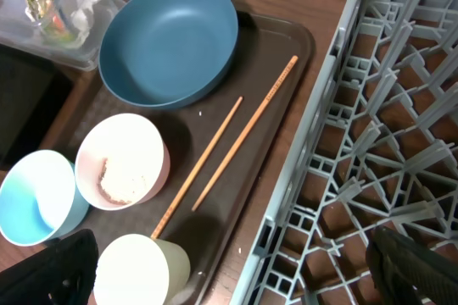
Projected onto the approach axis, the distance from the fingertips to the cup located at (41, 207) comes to twenty-four centimetres.
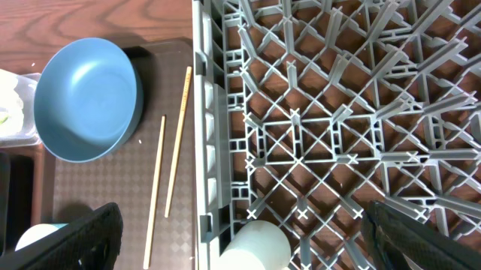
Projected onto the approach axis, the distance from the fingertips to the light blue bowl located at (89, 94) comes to thirty-five centimetres.
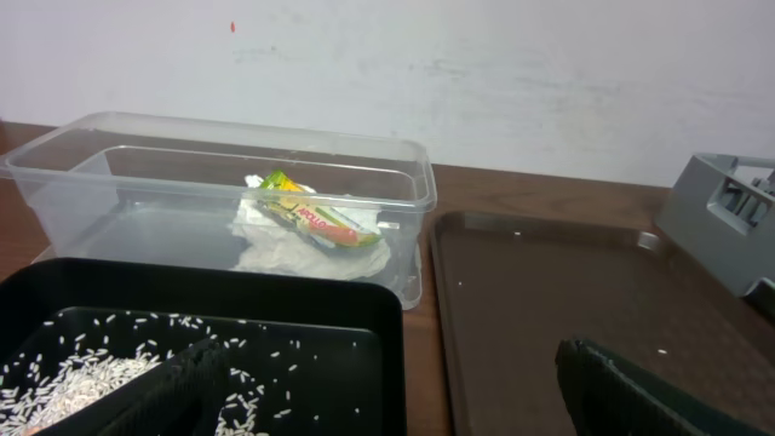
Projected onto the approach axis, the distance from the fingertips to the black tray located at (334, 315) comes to eighteen centimetres.
